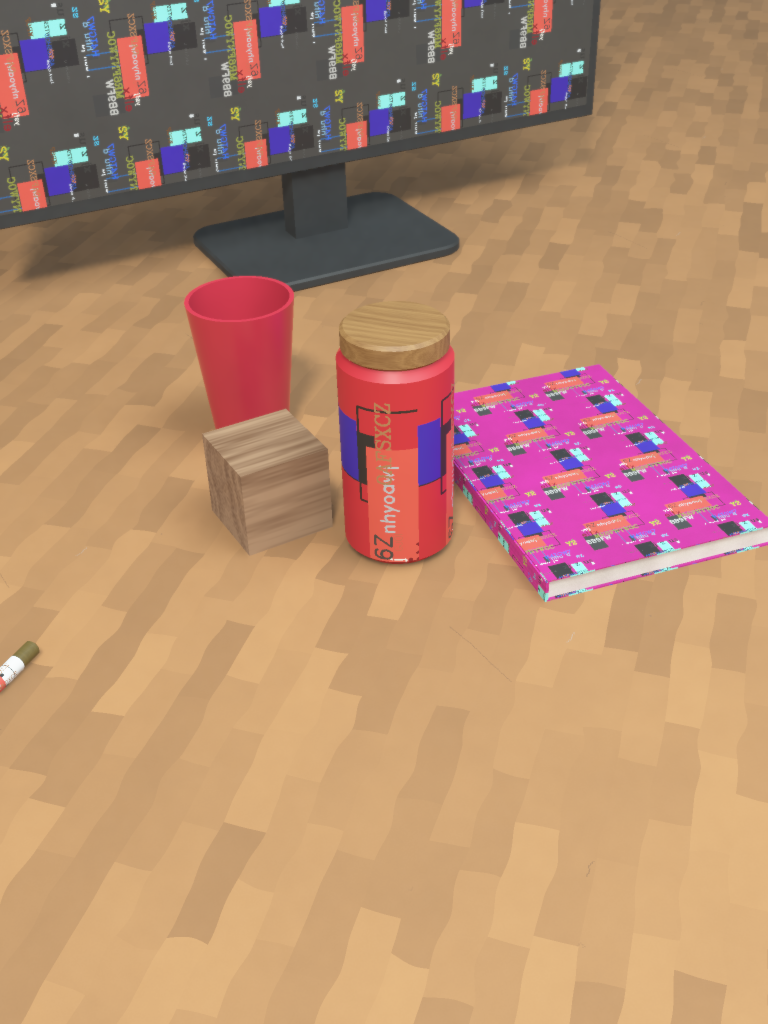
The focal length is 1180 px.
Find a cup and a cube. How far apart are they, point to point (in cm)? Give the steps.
Cup: at (243, 348), depth ≈ 77.1 cm
Cube: at (268, 480), depth ≈ 70.3 cm
Gap in the image plane ≈ 9.1 cm
Depth gap = 77.1 − 70.3 = 6.8 cm
Total distance = √(gap in the image plane² + depth gap²) = √(9.1² + 6.8²) = 11.4 cm
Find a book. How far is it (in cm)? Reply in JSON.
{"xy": [592, 483], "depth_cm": 75.3}
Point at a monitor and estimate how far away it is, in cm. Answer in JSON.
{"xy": [274, 111], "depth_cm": 103.4}
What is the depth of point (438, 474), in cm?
68.1
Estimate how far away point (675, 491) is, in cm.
74.3
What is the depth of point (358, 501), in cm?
69.2
